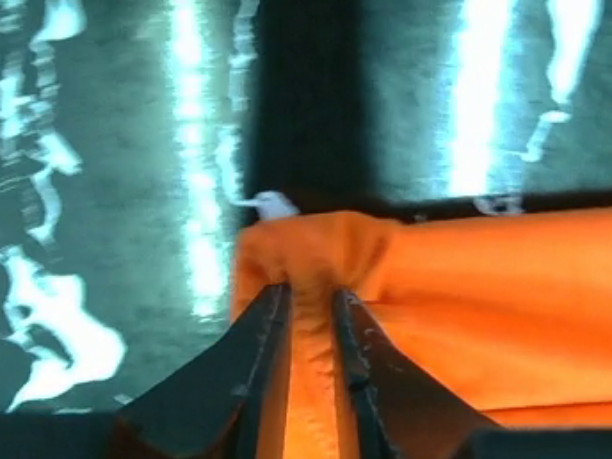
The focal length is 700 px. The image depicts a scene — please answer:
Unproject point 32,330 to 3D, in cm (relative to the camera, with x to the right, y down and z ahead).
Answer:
(-6.5, 2.4, 16.6)

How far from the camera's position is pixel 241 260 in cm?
15.4

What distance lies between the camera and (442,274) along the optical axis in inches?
5.84

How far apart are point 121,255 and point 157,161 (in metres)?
0.025

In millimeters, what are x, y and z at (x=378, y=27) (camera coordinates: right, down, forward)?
(14, -39, 132)

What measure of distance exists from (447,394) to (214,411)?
30 millimetres

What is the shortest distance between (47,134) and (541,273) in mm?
108

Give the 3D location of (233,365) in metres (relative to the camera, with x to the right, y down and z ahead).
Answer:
(-0.010, 0.019, 0.098)

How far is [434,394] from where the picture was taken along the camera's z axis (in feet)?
0.292

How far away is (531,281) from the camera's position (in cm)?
14.9

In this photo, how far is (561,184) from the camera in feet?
0.476

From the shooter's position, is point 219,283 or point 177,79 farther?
point 219,283

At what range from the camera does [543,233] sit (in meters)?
0.146

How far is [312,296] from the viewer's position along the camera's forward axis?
6.00 inches

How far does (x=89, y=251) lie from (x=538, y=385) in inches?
4.18

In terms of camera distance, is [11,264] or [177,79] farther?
[11,264]

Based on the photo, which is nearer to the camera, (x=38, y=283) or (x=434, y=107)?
(x=434, y=107)

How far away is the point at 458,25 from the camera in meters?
0.131

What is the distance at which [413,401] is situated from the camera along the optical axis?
3.39 inches

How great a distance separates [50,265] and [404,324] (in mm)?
80

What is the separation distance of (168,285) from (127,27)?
5.8cm
